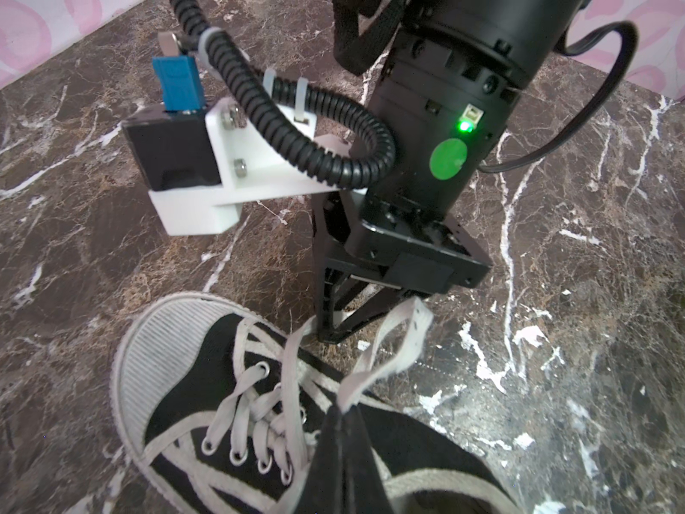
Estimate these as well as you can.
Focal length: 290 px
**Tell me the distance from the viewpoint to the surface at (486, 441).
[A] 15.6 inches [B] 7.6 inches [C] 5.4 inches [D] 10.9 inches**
[B] 7.6 inches

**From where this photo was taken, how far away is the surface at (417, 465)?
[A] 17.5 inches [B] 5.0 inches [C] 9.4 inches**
[B] 5.0 inches

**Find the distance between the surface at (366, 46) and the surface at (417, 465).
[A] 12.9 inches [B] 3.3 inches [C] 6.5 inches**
[C] 6.5 inches

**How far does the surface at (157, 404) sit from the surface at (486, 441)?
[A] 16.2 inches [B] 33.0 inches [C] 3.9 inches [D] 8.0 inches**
[D] 8.0 inches

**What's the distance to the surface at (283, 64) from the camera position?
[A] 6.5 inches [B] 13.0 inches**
[B] 13.0 inches

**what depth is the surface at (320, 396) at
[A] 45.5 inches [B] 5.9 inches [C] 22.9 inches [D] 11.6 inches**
[B] 5.9 inches

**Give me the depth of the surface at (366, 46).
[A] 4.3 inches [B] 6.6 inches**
[A] 4.3 inches

